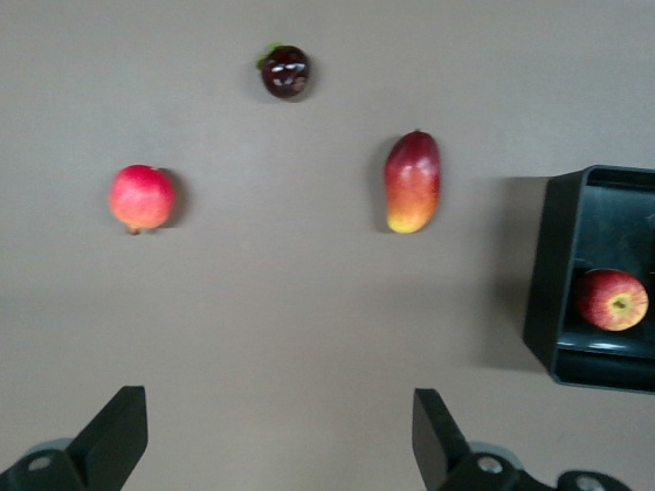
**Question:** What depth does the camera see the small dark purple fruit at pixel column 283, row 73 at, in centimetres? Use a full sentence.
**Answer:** The small dark purple fruit at pixel column 283, row 73 is at a depth of 52.7 centimetres.

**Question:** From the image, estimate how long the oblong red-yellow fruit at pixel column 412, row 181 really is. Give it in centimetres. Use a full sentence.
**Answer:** The estimate for the length of the oblong red-yellow fruit at pixel column 412, row 181 is 11.8 centimetres.

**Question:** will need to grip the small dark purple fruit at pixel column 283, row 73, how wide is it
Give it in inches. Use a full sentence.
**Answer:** From the image, the width of the small dark purple fruit at pixel column 283, row 73 is estimated at 2.3 inches.

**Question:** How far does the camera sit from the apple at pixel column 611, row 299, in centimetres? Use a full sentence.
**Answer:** The estimated depth of the apple at pixel column 611, row 299 from the camera is 51.9 centimetres.

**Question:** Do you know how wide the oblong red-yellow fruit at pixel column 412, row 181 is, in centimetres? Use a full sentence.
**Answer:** To grasp the oblong red-yellow fruit at pixel column 412, row 181, the gripper must open about 6.5 centimetres.

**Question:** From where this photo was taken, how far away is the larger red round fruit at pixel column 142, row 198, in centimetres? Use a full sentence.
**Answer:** The distance from the camera to the larger red round fruit at pixel column 142, row 198 is 53.3 centimetres.

